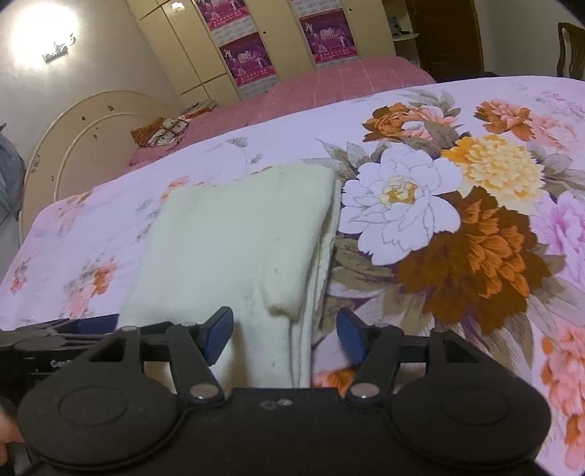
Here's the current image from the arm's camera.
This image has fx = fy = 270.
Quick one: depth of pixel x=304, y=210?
Pixel x=304, y=210 sits about 20.6 cm away.
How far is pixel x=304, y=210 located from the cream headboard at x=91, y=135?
Around 180.7 cm, point to point.
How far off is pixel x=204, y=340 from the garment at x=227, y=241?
Estimated: 11.4 cm.
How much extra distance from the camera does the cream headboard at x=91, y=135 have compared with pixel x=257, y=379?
Looks like 115.5 cm.
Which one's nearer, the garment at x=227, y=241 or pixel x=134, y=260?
The garment at x=227, y=241 is nearer.
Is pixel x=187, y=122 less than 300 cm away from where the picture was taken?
Yes.
